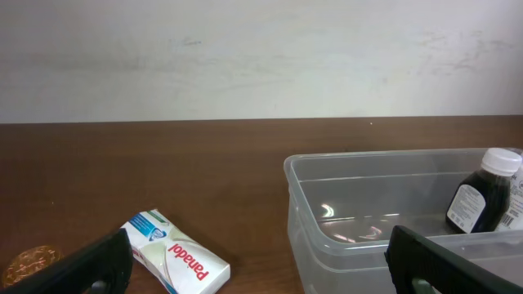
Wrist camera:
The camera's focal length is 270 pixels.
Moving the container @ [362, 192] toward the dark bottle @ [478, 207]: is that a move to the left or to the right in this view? right
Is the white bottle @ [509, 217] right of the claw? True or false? true
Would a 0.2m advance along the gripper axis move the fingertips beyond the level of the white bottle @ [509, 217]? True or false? true
